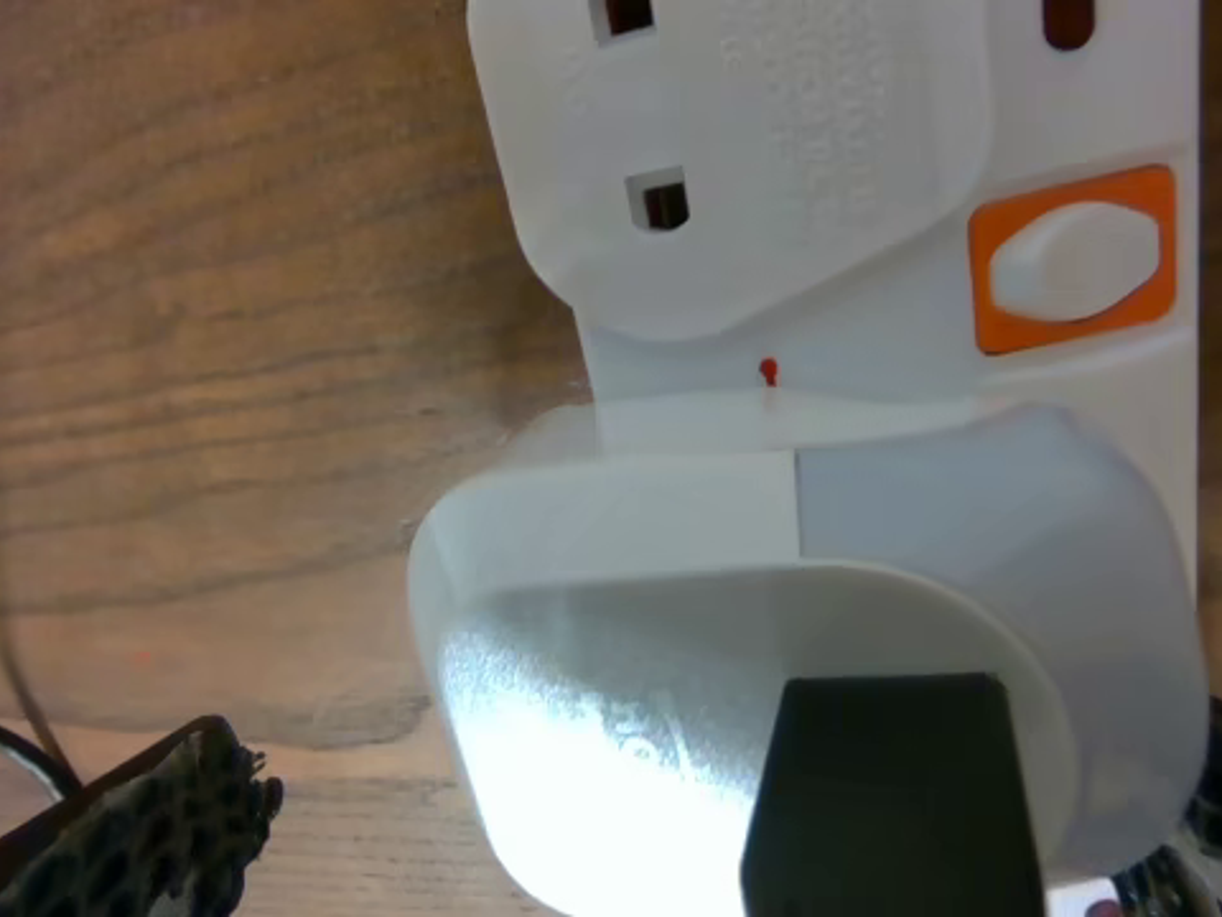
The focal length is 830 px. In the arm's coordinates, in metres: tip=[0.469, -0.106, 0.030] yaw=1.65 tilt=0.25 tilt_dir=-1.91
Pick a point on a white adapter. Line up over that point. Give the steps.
White adapter: at (856, 192)
Where the gripper would land: (629, 758)
Gap right in the picture ≈ 0.020 m
Gap up in the picture ≈ 0.062 m
Picture right, in the arm's axes = (cos(yaw), sin(yaw)) = (cos(1.65), sin(1.65)) = (-0.079, 0.997)
Picture up, in the arm's axes = (-sin(yaw), cos(yaw)) = (-0.997, -0.079)
Move = gap right · picture right + gap up · picture up = 0.020 · (-0.079, 0.997) + 0.062 · (-0.997, -0.079) = (-0.063, 0.015) m
Target = tip + move = (0.469, -0.106) + (-0.063, 0.015) = (0.406, -0.091) m
Distance to move = √((-0.063)² + 0.015²) = 0.065 m
Lined up already (within 0.02 m)? 0.065 ≥ 0.02, so no
